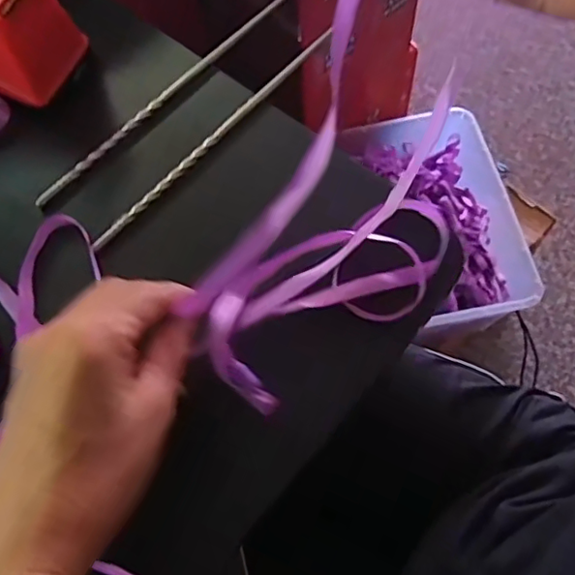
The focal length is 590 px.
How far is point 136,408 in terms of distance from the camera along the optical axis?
23.3cm

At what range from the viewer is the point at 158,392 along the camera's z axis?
0.244 metres

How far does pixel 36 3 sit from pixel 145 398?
25.8cm

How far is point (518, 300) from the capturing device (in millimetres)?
682

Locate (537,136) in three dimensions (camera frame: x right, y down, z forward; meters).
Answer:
(0.546, -0.331, 1.275)

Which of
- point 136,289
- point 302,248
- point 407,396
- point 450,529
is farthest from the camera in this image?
point 407,396

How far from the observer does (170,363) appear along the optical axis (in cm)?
26.0

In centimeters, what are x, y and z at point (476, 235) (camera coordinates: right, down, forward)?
(25.2, -6.9, 77.7)

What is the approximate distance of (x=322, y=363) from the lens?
450 millimetres

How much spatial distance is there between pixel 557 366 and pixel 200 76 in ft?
3.010

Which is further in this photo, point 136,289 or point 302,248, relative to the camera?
point 302,248

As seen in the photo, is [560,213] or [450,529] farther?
[560,213]

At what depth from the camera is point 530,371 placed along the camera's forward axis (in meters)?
1.053

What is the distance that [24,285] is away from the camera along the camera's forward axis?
0.340 metres

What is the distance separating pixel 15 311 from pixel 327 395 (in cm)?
22.9

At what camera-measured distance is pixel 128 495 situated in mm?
225

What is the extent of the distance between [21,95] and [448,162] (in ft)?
2.023

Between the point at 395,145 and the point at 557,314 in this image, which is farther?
the point at 557,314

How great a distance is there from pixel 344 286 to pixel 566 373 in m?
0.899

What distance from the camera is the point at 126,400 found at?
9.08 inches

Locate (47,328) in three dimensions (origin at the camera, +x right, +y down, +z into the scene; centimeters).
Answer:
(-9.5, 1.6, 23.4)

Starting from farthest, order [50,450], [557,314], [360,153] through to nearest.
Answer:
[557,314] → [360,153] → [50,450]

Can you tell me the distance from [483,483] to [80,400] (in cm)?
30.5
